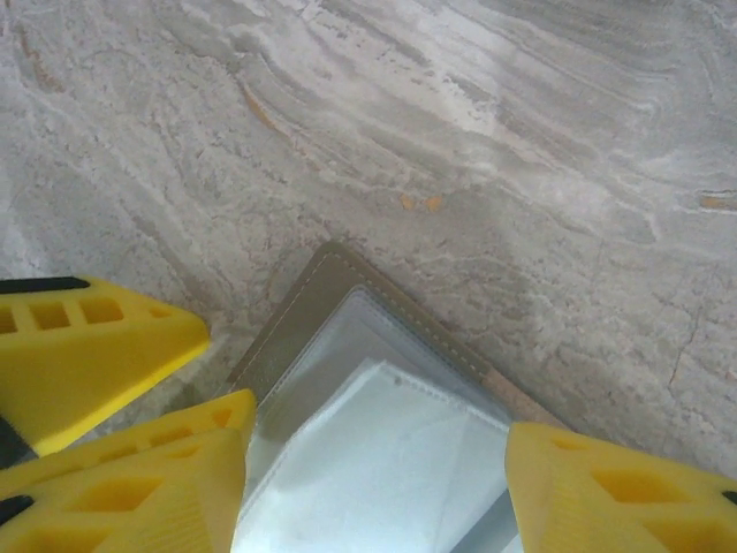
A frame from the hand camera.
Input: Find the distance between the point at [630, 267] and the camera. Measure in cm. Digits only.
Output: 11.3
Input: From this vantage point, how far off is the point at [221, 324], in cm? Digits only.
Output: 14.8
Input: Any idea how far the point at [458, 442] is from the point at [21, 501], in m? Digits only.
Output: 0.096
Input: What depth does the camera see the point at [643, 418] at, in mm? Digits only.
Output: 113
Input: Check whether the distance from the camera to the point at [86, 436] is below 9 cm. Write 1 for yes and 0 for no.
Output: 0
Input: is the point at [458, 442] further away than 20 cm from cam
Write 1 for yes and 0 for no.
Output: 0
